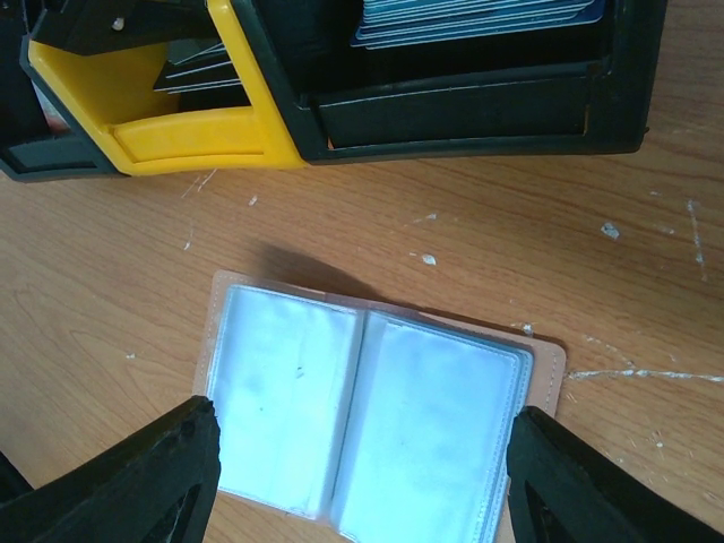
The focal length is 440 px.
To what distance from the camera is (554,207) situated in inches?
6.52

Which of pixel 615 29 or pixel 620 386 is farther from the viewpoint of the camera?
pixel 620 386

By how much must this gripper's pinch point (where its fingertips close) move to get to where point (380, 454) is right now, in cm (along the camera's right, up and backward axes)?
(0.6, -4.3, -8.5)

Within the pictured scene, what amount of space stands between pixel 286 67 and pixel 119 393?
0.234m

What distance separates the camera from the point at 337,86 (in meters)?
0.175

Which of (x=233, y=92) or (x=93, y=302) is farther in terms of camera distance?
(x=93, y=302)

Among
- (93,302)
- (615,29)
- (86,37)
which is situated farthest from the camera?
(93,302)

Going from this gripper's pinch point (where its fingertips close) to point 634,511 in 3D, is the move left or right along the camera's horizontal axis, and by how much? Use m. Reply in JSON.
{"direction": "right", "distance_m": 0.032}

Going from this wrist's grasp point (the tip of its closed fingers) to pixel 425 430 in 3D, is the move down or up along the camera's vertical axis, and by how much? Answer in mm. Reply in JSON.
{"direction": "down", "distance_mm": 31}

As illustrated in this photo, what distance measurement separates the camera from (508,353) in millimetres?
163

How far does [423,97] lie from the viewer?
0.473 feet

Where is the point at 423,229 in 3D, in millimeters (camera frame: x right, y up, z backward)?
(27, 17, -190)

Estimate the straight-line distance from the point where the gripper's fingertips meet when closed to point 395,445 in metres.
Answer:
0.092

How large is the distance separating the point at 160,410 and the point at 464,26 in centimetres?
25.4

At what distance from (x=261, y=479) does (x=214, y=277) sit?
0.108m

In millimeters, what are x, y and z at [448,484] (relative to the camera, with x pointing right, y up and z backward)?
(33, -82, -168)

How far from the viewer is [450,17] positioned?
15.8 centimetres

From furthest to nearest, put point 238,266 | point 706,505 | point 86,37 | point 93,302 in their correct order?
point 93,302 > point 238,266 > point 86,37 > point 706,505

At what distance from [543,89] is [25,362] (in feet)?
1.288

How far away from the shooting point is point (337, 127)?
16.5 centimetres

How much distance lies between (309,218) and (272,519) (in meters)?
0.151

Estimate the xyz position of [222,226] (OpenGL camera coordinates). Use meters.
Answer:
(-0.077, 0.024, -0.245)

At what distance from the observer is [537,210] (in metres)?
0.168

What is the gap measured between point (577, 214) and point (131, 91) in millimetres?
217

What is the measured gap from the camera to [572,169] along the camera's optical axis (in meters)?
0.163

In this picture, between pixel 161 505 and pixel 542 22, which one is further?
pixel 542 22

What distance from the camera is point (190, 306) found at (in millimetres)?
254
